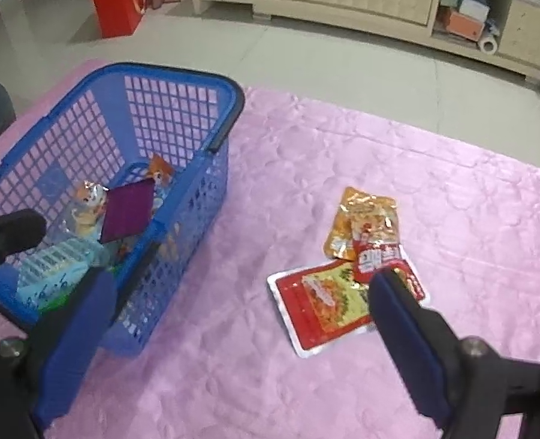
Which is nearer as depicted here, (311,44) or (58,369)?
(58,369)

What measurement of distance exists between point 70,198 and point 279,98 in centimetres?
26.7

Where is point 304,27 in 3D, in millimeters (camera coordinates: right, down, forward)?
(146, -736, 1284)

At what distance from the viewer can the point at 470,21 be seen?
1.04 meters

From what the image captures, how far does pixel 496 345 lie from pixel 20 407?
0.33 metres

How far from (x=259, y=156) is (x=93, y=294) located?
300 millimetres

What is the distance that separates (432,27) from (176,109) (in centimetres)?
121.6

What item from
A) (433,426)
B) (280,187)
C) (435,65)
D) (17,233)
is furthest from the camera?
(435,65)

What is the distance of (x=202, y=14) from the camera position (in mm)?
1369

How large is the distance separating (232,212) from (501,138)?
999 millimetres

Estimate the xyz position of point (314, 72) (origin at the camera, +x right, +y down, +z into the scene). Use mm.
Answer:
(149, -465, 1111)

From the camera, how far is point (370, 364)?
260mm

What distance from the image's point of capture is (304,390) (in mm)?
249

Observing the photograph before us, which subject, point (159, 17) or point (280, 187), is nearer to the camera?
point (280, 187)

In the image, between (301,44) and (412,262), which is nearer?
(412,262)

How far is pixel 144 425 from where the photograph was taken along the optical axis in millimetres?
228

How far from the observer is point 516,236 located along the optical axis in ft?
1.05

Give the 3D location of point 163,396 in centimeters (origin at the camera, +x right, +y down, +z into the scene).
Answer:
(-7.5, 13.3, 24.2)

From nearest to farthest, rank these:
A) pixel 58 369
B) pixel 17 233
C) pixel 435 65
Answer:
pixel 58 369 → pixel 17 233 → pixel 435 65

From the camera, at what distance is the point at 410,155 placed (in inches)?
15.04

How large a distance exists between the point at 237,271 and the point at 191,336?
2.62 inches

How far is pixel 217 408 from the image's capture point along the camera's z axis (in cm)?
24.0

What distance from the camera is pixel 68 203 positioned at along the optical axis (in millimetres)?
296
